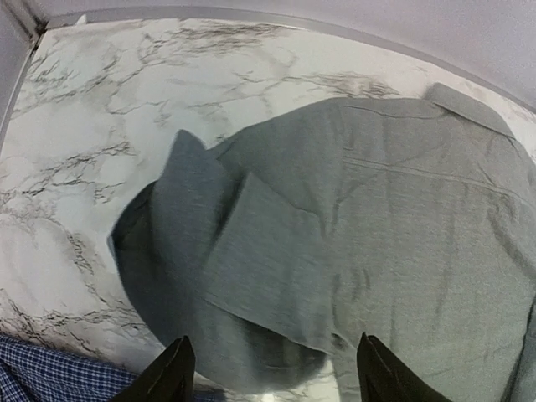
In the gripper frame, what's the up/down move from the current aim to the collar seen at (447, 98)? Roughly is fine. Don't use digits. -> Up by nine centimetres
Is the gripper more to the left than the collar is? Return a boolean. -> True
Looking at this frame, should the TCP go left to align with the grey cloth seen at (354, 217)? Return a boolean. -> False
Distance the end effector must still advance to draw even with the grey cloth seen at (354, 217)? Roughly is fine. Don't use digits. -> Sixteen centimetres
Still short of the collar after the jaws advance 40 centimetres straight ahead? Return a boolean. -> False
